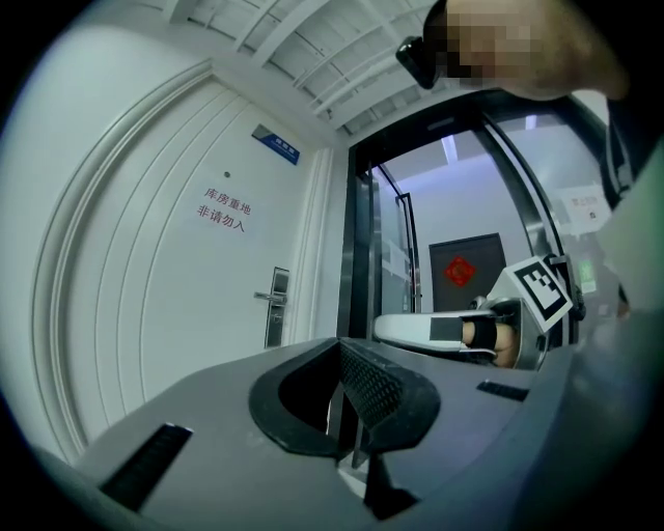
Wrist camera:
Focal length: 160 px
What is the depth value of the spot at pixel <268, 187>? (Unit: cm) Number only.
64.3
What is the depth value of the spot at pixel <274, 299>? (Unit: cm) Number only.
59.1
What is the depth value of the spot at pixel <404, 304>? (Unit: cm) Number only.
114.6
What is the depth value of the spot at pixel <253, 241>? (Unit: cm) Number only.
57.1
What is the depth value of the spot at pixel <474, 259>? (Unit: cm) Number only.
253.1
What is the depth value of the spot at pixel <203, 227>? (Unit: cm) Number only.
43.5
